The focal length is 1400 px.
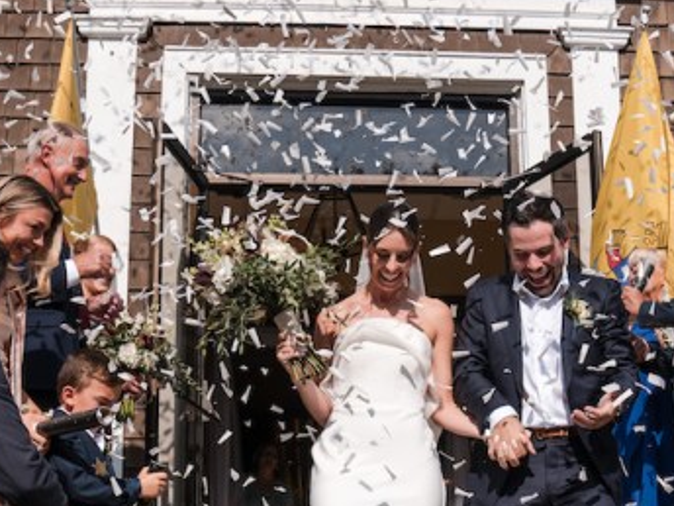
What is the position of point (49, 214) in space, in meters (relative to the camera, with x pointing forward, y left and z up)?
(4.79, 0.94, 0.12)

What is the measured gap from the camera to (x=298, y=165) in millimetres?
9443

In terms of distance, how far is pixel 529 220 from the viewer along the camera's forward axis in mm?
5745

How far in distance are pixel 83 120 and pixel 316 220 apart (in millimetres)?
1844

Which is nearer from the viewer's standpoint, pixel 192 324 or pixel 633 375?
pixel 633 375

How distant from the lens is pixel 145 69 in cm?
933

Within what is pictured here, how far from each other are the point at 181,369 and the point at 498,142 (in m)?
2.80

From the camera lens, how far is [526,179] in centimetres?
866

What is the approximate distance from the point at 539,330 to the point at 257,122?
13.4 feet

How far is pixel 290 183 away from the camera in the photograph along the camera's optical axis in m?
9.19

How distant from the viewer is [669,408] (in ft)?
21.1

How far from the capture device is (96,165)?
912 centimetres

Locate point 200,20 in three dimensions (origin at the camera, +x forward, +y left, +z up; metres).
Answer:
(9.37, 0.87, 1.50)

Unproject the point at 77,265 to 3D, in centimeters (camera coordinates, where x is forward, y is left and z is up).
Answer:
(641, 115, -6)

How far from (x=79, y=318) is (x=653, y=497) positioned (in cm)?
284

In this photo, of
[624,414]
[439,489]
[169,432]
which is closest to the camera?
[439,489]

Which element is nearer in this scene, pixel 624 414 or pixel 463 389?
pixel 463 389

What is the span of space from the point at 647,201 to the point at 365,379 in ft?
9.60

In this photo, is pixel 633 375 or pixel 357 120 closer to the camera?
pixel 633 375

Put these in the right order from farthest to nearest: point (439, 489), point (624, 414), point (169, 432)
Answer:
point (169, 432) > point (624, 414) > point (439, 489)

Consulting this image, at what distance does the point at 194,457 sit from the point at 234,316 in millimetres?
1913

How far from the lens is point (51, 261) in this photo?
5252mm

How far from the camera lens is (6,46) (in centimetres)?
942
